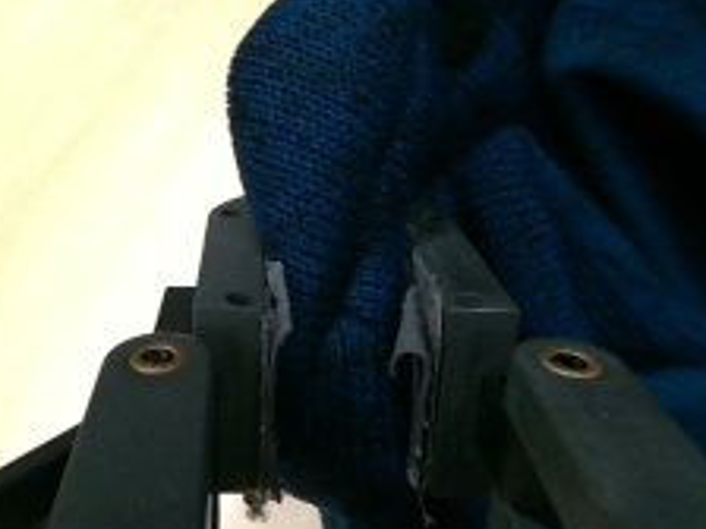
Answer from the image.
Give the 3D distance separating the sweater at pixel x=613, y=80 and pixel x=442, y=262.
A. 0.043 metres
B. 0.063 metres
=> A
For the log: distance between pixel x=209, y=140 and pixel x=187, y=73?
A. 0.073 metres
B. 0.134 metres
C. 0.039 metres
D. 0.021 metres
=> C
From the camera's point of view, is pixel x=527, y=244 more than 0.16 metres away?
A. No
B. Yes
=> A
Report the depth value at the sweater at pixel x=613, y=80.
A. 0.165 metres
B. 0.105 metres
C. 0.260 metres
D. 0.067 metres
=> B
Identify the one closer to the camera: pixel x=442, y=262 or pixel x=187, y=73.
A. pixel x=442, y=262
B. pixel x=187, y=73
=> A
